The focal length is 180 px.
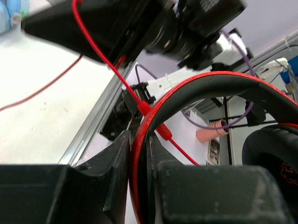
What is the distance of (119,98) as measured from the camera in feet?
2.010

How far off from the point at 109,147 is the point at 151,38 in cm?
14.4

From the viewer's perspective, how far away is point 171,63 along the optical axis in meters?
0.764

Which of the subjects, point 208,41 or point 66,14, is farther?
point 208,41

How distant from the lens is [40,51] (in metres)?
0.503

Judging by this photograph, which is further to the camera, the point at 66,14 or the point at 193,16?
the point at 193,16

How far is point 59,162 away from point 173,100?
38.2 centimetres

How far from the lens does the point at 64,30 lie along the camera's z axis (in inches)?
6.45

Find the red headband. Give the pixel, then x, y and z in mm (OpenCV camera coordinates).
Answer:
(210, 84), at (49, -22, 139)

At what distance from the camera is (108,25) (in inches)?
6.80

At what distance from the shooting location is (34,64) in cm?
47.6

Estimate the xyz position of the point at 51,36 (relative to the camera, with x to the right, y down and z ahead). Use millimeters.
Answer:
(-84, -69, 163)

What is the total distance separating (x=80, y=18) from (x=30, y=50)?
0.417 m

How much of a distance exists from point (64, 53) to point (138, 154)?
544 mm

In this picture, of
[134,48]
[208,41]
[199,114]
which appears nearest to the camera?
[134,48]

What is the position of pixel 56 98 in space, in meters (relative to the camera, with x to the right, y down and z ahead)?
(-0.235, -0.041, 0.477)

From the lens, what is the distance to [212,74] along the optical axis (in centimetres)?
13.3

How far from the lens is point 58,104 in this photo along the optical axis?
1.554ft
